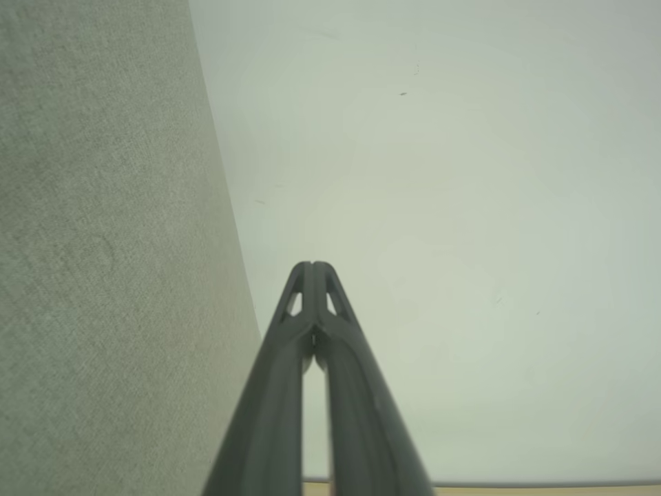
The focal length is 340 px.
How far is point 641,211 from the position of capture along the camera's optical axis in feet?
1.742

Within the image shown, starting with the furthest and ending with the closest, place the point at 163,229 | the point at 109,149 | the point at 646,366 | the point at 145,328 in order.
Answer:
the point at 646,366
the point at 163,229
the point at 145,328
the point at 109,149

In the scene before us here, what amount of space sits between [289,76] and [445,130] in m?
0.230

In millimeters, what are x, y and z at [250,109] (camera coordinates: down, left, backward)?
(-203, 117, -482)

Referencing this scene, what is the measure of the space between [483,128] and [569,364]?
0.516 meters

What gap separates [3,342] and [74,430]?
6.5 centimetres

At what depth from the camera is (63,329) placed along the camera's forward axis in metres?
0.145

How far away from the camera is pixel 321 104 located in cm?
47.7

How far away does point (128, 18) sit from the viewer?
20.8 centimetres

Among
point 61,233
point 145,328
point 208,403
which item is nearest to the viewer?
point 61,233

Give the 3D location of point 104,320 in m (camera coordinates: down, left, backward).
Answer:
(0.041, 0.127, -0.173)

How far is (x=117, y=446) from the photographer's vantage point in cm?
18.3

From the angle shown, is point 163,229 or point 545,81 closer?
point 163,229

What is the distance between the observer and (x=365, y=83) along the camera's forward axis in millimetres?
464

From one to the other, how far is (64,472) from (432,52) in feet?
1.780

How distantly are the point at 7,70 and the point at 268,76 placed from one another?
1.266 feet

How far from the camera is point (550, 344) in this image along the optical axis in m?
0.662

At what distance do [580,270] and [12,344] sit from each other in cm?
71.9

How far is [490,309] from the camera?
2.075 feet

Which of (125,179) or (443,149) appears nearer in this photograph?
(125,179)

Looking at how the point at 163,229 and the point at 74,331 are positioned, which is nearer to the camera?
the point at 74,331

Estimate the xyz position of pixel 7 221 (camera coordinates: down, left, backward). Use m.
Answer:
(-0.011, 0.131, -0.120)

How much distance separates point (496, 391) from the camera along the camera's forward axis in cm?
72.7
